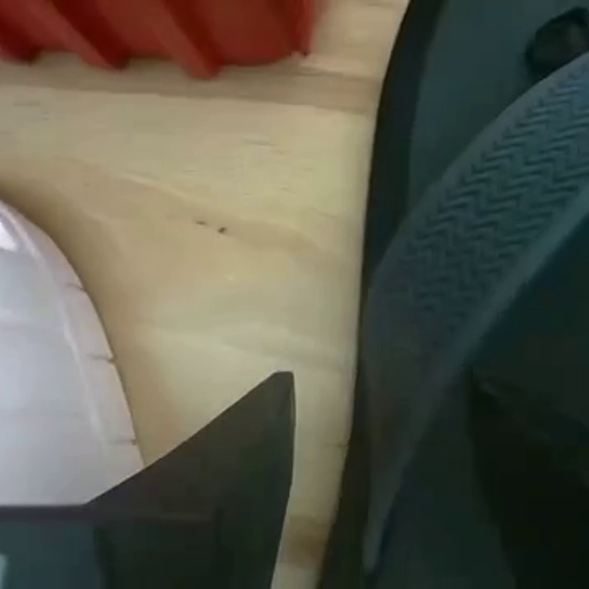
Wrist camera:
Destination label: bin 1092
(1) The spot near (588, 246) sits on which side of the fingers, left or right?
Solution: right
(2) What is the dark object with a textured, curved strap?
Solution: A flip-flop sandal
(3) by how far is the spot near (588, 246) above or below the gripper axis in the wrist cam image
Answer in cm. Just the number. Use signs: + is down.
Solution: -1.8
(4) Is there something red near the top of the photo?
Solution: Yes, there is.
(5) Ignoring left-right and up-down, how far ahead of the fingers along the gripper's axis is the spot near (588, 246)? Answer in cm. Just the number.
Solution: 4.7
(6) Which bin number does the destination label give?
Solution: Bin 1092
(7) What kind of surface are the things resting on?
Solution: They are on a light-coloured wooden surface.
